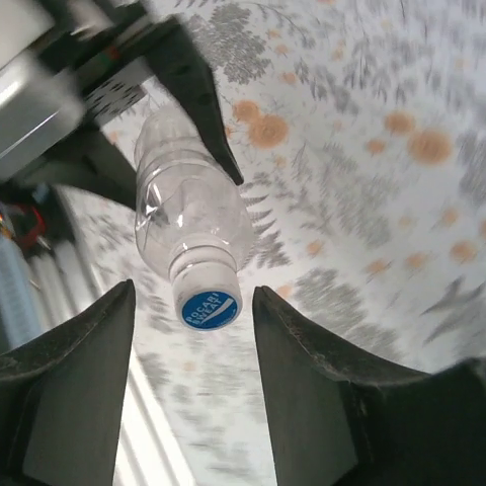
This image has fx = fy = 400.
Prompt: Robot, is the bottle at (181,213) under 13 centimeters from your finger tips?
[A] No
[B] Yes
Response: B

